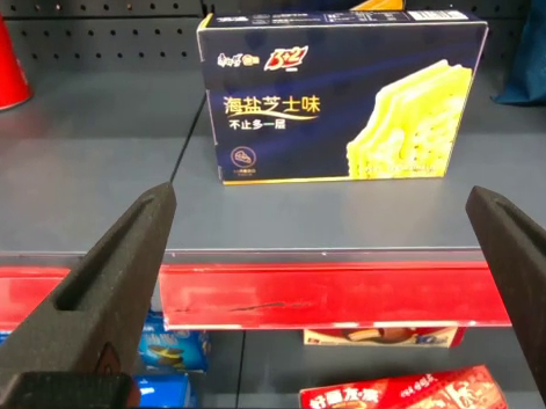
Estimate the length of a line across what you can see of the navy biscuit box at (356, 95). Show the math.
Real span ≈ 16.6 cm
Endpoints: (207, 100), (467, 92)
Span in pixels = sqrt((467 - 207)^2 + (100 - 92)^2) = 260 px
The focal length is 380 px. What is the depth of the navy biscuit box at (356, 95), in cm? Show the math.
Depth = focal length * real span / span in pixels = 380 * 16.6 / 260 = 24.3 cm
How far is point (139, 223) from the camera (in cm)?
10.2
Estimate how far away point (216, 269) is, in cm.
22.2
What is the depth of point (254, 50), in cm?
22.3
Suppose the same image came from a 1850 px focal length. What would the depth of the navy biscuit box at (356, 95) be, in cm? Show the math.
Depth = focal length * real span / span in pixels = 1850 * 16.6 / 260 = 118.1 cm
